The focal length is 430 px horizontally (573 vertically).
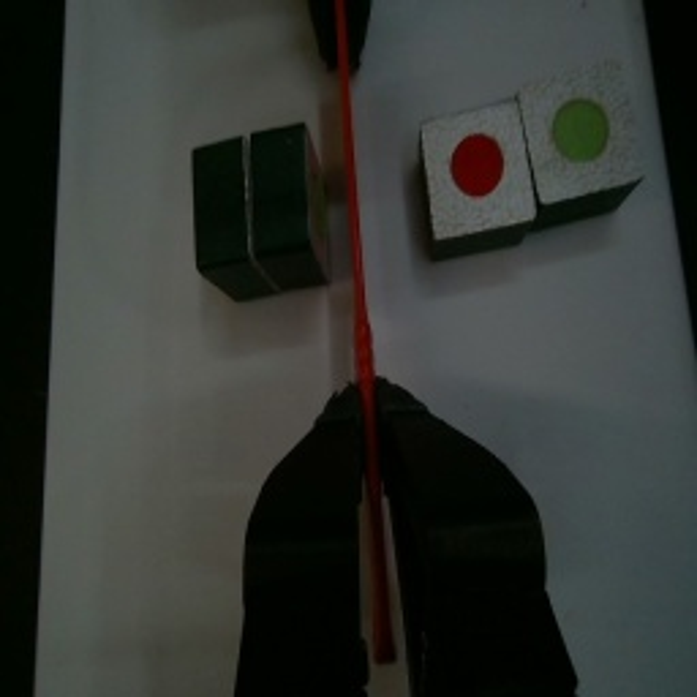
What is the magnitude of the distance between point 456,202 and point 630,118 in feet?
0.222

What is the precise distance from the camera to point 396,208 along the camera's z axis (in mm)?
183

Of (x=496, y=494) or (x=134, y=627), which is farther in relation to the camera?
(x=134, y=627)

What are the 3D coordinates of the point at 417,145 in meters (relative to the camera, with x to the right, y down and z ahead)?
(0.029, -0.066, 0.185)

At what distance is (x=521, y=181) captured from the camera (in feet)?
0.509

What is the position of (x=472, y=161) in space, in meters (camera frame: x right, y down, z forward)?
(0.045, -0.052, 0.158)

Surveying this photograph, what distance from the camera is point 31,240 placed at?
0.662ft

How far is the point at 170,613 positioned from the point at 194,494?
0.123ft

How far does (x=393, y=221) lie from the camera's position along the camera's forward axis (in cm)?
18.2

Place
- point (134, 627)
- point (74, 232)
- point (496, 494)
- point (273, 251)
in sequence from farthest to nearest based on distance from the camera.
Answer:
point (74, 232)
point (134, 627)
point (273, 251)
point (496, 494)

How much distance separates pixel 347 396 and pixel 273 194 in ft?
0.194

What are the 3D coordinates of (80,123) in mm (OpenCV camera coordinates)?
(-134, -84, 209)

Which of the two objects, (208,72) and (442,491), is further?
(208,72)

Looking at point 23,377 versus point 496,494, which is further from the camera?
point 23,377

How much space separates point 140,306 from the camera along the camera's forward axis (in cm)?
19.3

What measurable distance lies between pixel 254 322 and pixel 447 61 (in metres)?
0.122

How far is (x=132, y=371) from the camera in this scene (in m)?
0.189

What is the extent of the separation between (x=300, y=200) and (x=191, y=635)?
0.449 feet

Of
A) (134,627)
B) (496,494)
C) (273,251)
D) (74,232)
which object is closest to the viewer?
(496,494)

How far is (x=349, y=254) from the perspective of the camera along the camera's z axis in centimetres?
18.2

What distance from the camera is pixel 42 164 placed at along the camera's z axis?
0.206 m

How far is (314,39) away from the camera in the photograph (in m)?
0.197

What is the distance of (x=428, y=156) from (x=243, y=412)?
0.107 meters
